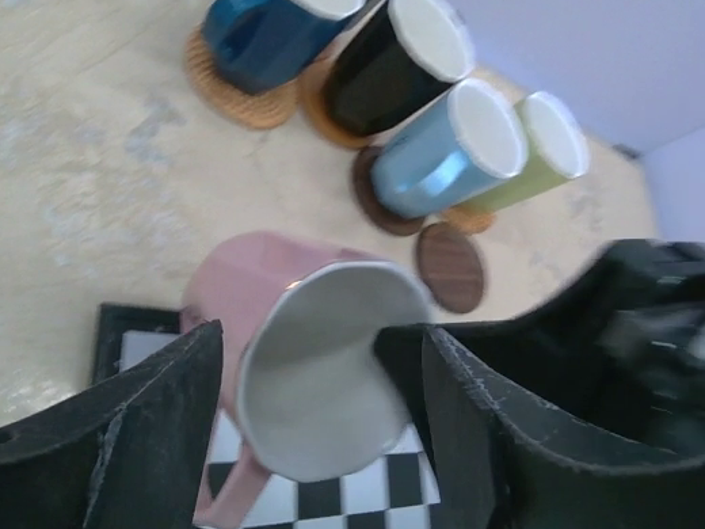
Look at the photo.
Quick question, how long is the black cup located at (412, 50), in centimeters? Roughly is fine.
My estimate is 13 cm.
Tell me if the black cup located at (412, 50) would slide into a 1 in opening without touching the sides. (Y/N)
N
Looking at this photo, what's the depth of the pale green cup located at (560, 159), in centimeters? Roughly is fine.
Maybe 47 cm.
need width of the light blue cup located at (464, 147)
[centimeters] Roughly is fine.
Maybe 8 cm.
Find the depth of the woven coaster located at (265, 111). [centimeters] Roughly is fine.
43 cm or so.
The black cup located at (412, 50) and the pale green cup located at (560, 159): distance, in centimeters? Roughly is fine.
Around 18 cm.
